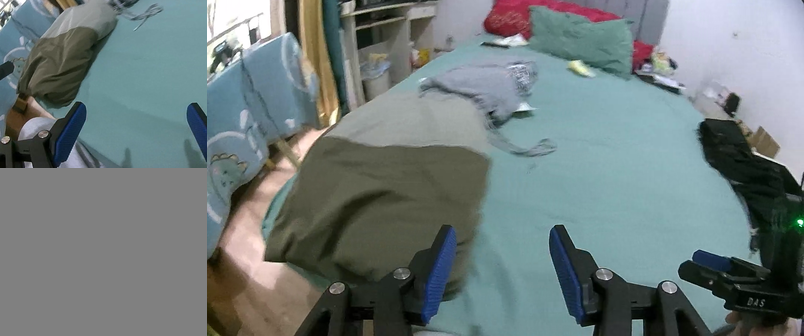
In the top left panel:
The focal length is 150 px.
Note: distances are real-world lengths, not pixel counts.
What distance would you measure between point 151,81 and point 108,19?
239 mm

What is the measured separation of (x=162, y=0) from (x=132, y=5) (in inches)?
4.18

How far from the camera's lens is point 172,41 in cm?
26.7

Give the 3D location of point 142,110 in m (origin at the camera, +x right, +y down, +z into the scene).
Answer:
(0.061, 0.044, 0.232)

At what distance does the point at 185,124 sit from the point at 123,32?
0.929 feet

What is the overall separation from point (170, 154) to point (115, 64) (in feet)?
0.713

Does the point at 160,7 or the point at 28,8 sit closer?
the point at 160,7

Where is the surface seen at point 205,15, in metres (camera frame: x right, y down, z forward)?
(0.223, -0.152, 0.246)

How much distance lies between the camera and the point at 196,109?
0.293 feet

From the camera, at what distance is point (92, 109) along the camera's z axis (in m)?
0.296

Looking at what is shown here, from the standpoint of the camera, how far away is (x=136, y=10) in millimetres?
409

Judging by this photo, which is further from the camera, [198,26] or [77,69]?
[77,69]

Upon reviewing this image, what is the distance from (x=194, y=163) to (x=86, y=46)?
0.322m

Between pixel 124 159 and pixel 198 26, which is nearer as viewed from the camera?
pixel 124 159

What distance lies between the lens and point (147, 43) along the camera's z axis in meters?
0.304

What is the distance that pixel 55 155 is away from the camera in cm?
7.0

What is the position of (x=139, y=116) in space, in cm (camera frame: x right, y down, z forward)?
(5.6, 5.3, 22.9)

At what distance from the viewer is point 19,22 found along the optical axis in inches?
32.63

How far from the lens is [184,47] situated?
242mm

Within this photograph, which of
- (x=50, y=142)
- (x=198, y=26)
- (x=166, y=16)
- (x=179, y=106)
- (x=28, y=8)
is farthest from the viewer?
(x=28, y=8)

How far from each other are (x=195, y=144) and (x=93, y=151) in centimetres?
16.7

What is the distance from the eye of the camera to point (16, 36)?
84.4cm

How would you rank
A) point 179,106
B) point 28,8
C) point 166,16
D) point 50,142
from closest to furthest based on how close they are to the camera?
point 50,142
point 179,106
point 166,16
point 28,8
